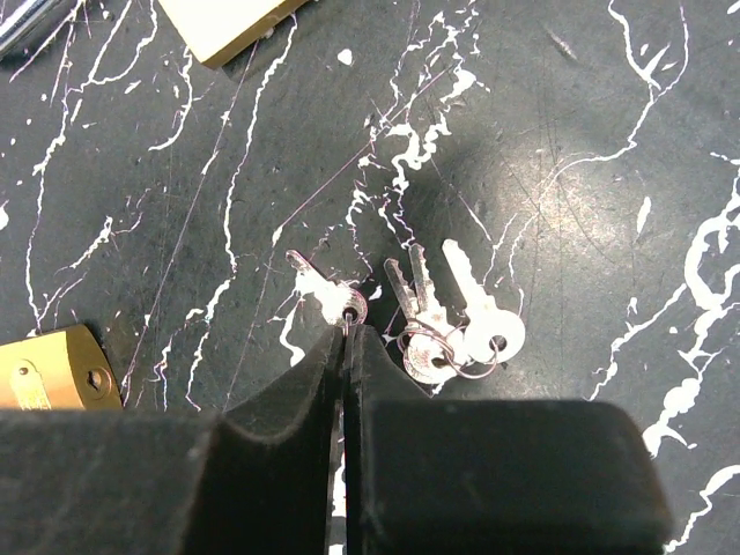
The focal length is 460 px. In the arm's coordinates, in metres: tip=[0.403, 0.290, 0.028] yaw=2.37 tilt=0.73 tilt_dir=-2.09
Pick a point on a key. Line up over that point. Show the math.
Key: pixel (330, 295)
Spot straight below the gripper: (352, 325)
Gap right in the picture: about -0.008 m
Gap up in the picture: about 0.010 m
Picture right, in the arm's axes = (cos(yaw), sin(yaw)) = (cos(2.37), sin(2.37)) = (-0.717, 0.697)
Picture up, in the arm's axes = (-sin(yaw), cos(yaw)) = (-0.697, -0.717)
Move = gap right * picture right + gap up * picture up = -0.008 * (-0.717, 0.697) + 0.010 * (-0.697, -0.717) = (-0.001, -0.013) m
Goal = tip + move = (0.403, 0.290) + (-0.001, -0.013) = (0.402, 0.277) m
Distance to move = sqrt((-0.001)^2 + (-0.013)^2) = 0.013 m
Lined up to begin with (within 0.02 m)? 0.013 < 0.02, so yes
